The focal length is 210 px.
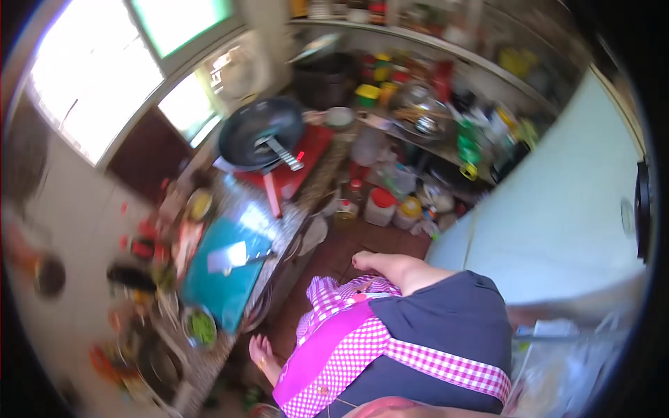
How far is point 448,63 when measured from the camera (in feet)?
2.483

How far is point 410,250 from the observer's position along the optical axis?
138.5 centimetres

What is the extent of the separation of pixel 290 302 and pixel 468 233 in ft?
3.670

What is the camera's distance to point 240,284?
27.07 inches

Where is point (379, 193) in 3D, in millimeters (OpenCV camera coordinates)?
(324, -90, 1278)

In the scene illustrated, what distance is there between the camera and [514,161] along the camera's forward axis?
22.75 inches

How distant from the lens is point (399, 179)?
3.881 feet

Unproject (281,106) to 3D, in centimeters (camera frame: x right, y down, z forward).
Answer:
(-17.5, -40.0, 75.1)

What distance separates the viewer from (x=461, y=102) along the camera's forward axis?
89.8 cm

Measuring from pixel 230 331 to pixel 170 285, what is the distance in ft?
1.132

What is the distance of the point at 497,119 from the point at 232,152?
1252mm

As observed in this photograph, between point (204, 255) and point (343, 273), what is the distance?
989 millimetres

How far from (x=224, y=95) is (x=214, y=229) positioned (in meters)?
0.624

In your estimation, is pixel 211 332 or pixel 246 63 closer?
pixel 211 332

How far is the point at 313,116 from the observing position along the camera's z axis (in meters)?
0.909

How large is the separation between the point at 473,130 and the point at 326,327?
108.6cm

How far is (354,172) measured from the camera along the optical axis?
1364mm

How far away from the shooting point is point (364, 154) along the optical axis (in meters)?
1.258

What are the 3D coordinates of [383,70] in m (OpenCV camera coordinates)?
(0.296, -0.714, 0.912)
